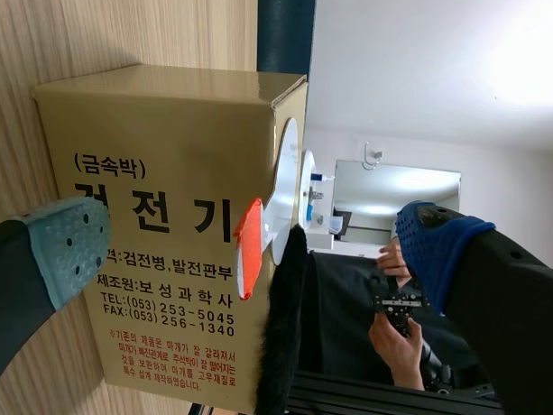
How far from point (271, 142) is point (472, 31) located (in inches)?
66.70

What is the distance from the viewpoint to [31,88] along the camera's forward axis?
0.480ft

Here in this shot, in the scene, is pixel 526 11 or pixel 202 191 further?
pixel 526 11

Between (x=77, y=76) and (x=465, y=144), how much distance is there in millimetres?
2797

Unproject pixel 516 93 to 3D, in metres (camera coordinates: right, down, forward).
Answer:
(1.267, -0.602, 1.799)

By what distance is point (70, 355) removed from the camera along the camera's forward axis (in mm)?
193

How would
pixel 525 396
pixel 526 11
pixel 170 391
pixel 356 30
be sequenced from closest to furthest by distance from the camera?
pixel 525 396
pixel 170 391
pixel 526 11
pixel 356 30

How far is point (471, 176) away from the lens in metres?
2.49

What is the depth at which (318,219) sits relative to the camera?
8.648 feet

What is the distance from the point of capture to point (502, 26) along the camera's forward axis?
4.501ft

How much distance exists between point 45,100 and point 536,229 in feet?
9.53

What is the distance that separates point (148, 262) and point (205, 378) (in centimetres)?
7.7

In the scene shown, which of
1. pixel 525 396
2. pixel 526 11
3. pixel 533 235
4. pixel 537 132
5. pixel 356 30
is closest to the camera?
pixel 525 396

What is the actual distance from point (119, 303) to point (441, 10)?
1.61 meters

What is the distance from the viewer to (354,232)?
2.95 m

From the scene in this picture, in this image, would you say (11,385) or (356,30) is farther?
(356,30)

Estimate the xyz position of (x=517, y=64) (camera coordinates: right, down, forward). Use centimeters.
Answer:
(111.6, -66.2, 157.5)

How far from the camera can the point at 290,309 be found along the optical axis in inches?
6.90

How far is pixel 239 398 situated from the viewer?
198 mm

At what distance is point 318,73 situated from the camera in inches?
77.33

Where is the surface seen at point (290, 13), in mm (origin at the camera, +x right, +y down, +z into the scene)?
(23, -308, 552)

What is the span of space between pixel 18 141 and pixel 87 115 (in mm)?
29

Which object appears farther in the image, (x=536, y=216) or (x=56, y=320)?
(x=536, y=216)
